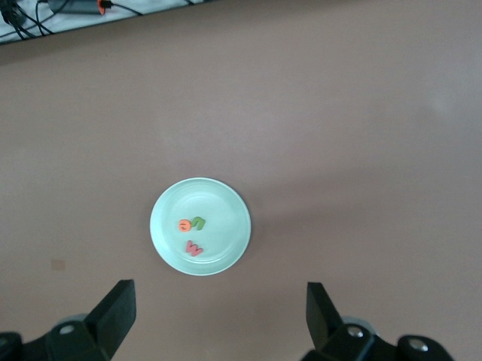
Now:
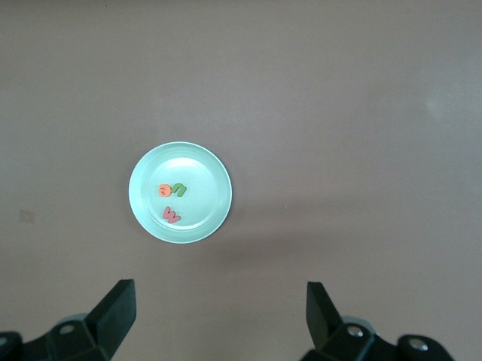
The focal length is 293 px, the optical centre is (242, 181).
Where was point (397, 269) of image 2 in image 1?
[424, 276]
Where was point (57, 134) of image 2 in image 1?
[76, 184]
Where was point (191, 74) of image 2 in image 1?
[196, 109]
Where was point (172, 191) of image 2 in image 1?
[191, 225]
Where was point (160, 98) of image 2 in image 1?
[168, 137]
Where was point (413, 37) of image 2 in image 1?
[412, 43]
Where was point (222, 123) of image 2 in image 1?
[232, 154]
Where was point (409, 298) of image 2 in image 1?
[441, 304]
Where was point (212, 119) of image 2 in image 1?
[221, 151]
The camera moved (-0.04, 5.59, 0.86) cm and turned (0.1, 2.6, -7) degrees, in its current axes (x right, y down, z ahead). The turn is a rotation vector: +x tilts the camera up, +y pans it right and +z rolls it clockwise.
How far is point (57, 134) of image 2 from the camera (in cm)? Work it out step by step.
In image 1: (76, 184)
Lens distortion: small
Without the rotation = (76, 184) rotated by (-0.1, -2.6, 7) degrees = (59, 163)
Parallax in y = 163 - 134 = 29 px
Pixels from centre = 163 - 181 = -18 px
Depth = (focal length · move down - pixels from centre · move ahead) / parallax = (293 · 5.59 - (-18) · 0.86) / 29 = (1637.87 - (-15.48)) / 29 = 1653.35 / 29 = 57.0 cm
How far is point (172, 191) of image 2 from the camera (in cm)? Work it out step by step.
In image 1: (191, 225)
Lens distortion: small
Without the rotation = (191, 225) rotated by (-0.1, -2.6, 7) degrees = (172, 219)
Parallax in y = 219 - 191 = 28 px
Pixels from centre = 219 - 181 = 38 px
Depth = (focal length · move down - pixels from centre · move ahead) / parallax = (293 · 5.59 - 38 · 0.86) / 28 = (1637.87 - 32.68) / 28 = 1605.19 / 28 = 57.3 cm
